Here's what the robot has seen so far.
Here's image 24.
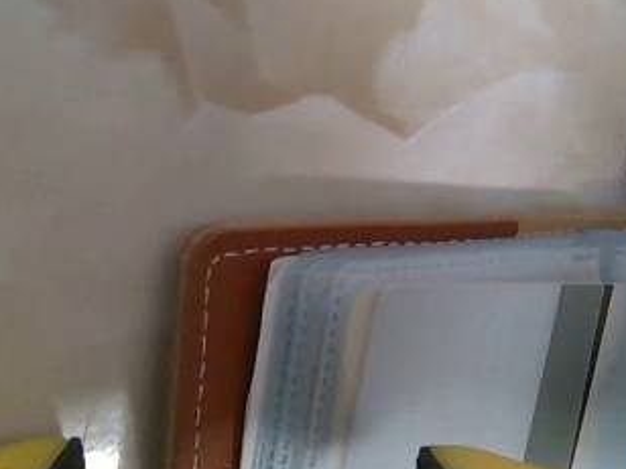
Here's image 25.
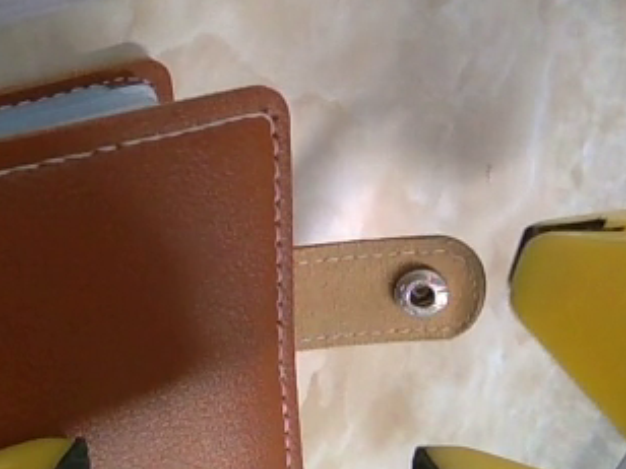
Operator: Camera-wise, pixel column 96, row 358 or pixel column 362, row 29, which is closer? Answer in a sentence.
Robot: It looks like pixel column 96, row 358 is nearer.
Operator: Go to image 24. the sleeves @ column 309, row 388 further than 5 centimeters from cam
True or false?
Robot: True.
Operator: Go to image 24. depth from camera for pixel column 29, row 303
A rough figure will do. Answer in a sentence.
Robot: That's 9 centimeters.
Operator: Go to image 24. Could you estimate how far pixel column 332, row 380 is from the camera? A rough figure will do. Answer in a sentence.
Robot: It's roughly 11 centimeters from the lens.
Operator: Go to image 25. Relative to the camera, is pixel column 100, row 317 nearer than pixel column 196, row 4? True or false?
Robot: True.
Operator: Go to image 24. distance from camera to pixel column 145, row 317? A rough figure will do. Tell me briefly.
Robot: Roughly 10 centimeters.
